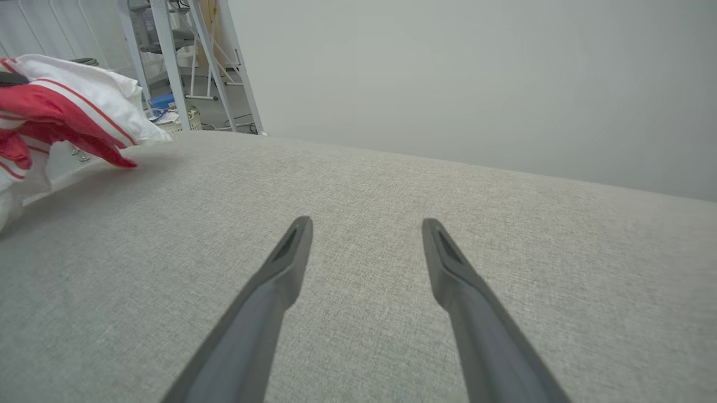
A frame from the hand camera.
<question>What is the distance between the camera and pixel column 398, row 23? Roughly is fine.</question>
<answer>475 mm</answer>
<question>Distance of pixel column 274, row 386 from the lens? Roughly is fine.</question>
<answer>138 mm</answer>
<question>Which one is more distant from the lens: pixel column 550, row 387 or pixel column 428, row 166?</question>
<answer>pixel column 428, row 166</answer>
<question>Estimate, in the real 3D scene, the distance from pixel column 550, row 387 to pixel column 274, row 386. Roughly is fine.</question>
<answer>132 mm</answer>
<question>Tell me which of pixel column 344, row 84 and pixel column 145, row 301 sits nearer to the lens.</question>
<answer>pixel column 145, row 301</answer>
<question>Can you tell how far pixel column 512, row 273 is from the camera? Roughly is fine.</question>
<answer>182 mm</answer>
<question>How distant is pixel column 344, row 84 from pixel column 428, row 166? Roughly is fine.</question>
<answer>357 mm</answer>
